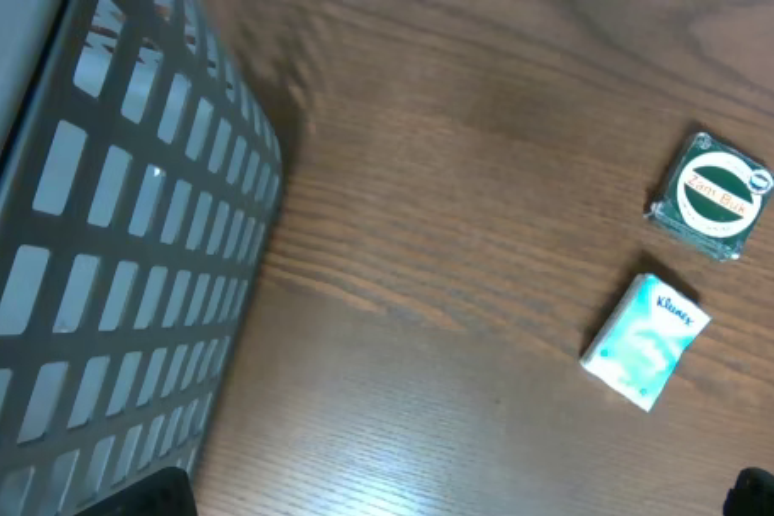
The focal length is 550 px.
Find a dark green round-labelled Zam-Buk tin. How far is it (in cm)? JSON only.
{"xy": [720, 185], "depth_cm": 35.8}
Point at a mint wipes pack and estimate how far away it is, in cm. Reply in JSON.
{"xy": [657, 321], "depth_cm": 34.8}
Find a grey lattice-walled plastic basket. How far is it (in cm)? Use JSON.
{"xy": [95, 158], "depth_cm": 17.0}
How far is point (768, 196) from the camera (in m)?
0.36
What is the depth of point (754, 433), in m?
0.38
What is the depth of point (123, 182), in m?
0.19
